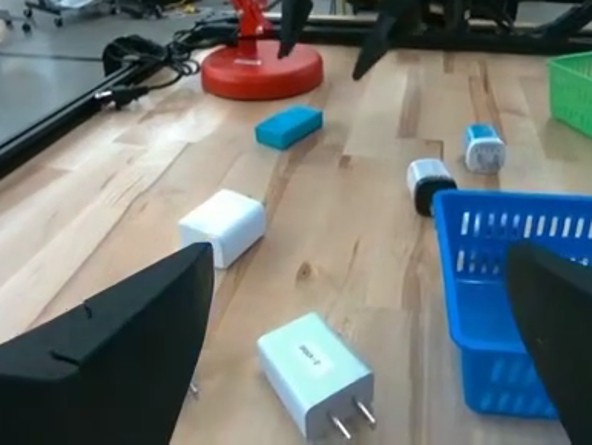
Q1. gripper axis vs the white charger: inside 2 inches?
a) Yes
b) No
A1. b

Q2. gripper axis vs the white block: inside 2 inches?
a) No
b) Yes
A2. a

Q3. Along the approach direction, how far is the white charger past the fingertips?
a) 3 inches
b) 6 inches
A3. a

